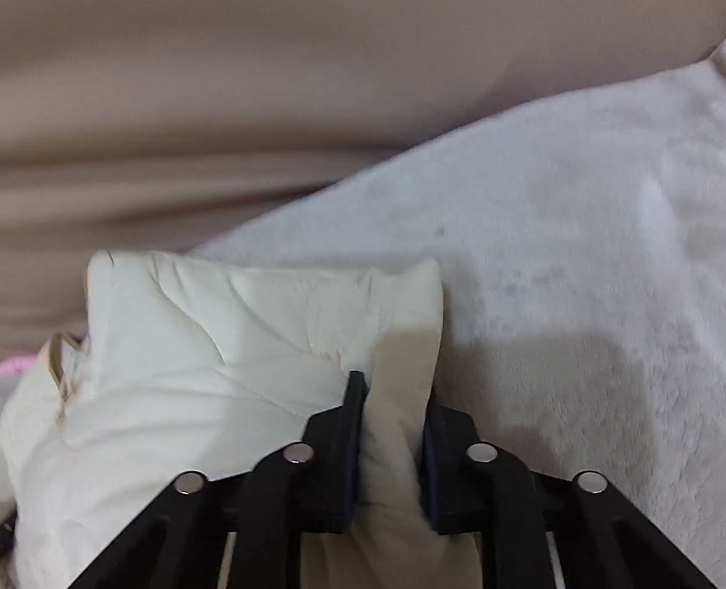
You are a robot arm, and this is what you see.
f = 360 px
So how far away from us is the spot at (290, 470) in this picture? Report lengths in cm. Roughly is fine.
7

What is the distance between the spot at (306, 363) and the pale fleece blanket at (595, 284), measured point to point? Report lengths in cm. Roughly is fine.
11

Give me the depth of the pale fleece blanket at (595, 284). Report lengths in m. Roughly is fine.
0.11

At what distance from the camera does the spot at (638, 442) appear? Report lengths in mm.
80

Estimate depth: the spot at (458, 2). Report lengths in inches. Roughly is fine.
4

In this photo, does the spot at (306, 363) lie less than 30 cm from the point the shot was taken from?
Yes.

